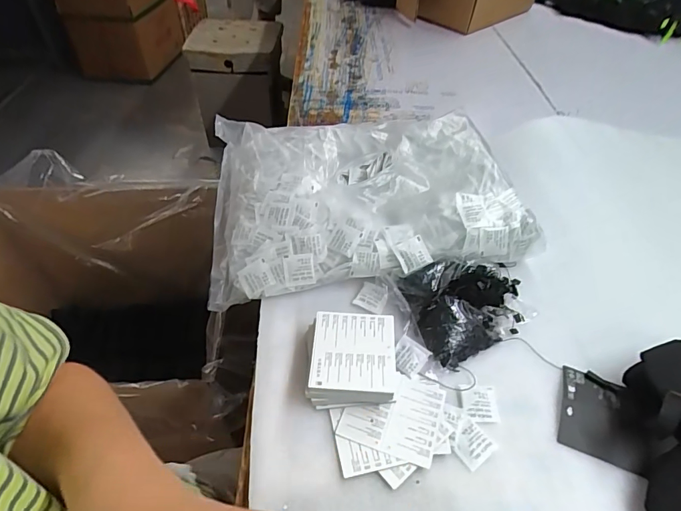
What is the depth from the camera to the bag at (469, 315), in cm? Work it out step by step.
Edge pixels: (417, 330), (520, 281)
True size across the view: about 14.0 cm
Size in the image = sqrt((520 - 417)^2 + (330 - 281)^2) = 114 px
Focal length: about 420 px
Distance from the camera = focal length * true size / size in the image = 420 * 14.0 / 114 = 51.6 cm
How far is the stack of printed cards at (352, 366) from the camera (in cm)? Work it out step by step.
Edge pixels: (350, 312), (350, 405)
True size across the view: about 10.5 cm
Size in the image = 405 - 312 = 93 px
Distance from the camera = focal length * true size / size in the image = 420 * 10.5 / 93 = 47.4 cm
